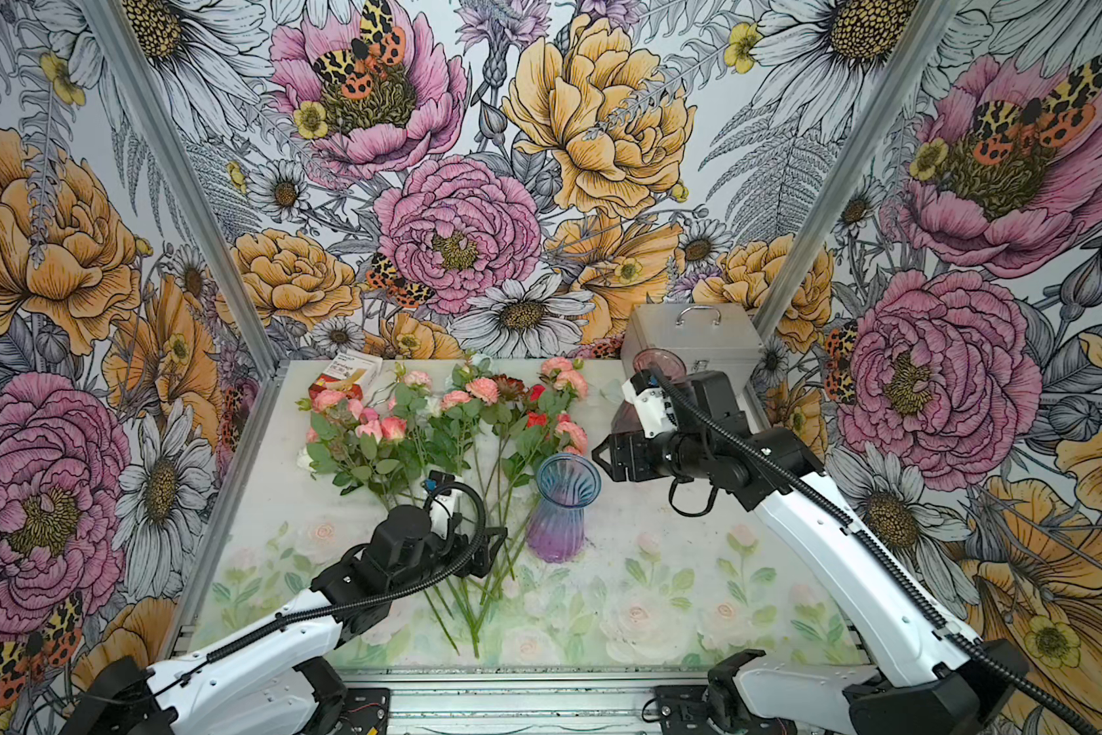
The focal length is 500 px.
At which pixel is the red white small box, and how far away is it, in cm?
(351, 372), 116.5 cm
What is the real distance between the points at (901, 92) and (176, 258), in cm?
125.3
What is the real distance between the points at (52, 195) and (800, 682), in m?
1.085
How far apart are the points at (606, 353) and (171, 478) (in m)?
0.982
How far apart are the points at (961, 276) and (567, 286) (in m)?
0.646
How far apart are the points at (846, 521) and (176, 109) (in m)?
1.111
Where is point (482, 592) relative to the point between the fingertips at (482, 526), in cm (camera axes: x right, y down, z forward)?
-0.1, 13.3, 7.5
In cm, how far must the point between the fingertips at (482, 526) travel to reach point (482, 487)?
19.9
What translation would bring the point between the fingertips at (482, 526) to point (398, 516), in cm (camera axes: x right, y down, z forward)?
-10.2, -5.6, -17.8
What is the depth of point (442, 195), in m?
0.952
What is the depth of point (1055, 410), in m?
0.593
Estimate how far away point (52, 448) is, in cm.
64.9
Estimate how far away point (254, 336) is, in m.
1.185
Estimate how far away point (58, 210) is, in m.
0.656
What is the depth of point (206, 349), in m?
1.007
